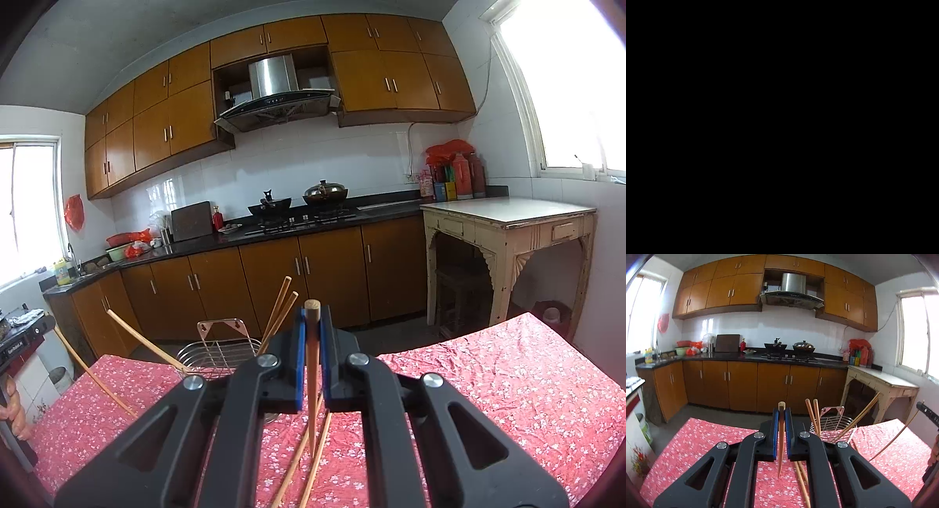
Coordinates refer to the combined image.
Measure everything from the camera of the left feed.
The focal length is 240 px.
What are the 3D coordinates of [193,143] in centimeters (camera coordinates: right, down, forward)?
(-86.8, -82.0, 147.3)

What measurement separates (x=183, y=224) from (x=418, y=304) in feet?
6.665

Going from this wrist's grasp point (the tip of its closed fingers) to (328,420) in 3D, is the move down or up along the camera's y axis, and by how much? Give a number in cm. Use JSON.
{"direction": "down", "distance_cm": 21.7}

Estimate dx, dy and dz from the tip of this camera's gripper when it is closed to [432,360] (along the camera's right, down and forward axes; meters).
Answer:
(0.233, 0.167, 0.261)

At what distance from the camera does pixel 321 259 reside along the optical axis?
1451 mm

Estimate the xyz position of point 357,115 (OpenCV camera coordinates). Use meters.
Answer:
(0.322, -0.996, 1.490)

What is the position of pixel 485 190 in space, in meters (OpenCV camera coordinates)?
(1.414, -0.530, 1.524)

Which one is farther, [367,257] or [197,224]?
[197,224]

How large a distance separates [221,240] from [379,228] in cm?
103.0

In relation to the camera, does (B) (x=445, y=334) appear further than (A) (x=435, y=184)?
No

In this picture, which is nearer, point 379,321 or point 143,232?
point 379,321

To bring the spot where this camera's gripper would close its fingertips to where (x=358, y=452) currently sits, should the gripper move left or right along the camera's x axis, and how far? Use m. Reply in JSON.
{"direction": "right", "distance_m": 0.063}

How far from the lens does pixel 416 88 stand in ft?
4.370

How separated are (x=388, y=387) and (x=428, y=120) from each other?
2.233 m

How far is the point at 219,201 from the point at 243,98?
0.956 metres

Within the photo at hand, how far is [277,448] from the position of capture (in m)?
0.263

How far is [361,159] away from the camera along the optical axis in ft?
6.025

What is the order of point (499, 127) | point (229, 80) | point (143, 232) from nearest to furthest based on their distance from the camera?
point (499, 127)
point (229, 80)
point (143, 232)

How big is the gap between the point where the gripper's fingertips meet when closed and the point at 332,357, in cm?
5.1

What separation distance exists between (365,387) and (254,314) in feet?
5.207

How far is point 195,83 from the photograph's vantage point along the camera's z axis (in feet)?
4.408

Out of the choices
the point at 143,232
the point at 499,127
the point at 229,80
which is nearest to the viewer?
the point at 499,127

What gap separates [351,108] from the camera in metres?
1.401

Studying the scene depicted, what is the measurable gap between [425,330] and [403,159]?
4.498 feet

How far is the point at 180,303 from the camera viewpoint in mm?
1556

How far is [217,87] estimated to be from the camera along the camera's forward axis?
1434mm

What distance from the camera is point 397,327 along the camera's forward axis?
59.76 inches
